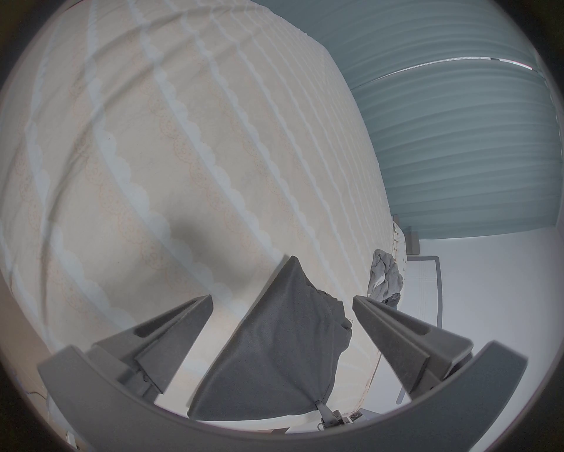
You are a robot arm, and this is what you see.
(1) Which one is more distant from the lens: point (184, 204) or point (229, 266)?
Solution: point (229, 266)
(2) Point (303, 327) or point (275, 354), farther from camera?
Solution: point (303, 327)
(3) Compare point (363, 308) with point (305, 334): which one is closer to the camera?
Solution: point (363, 308)
